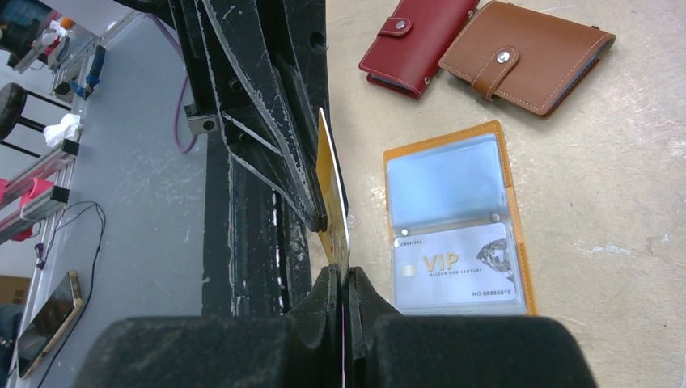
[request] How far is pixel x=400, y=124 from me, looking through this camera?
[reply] 13.2 inches.
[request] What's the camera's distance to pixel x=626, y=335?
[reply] 8.2 inches.
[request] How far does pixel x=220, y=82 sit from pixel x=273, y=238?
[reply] 9.0 inches.
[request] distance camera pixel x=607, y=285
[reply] 8.6 inches.
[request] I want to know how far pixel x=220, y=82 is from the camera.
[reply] 6.6 inches.
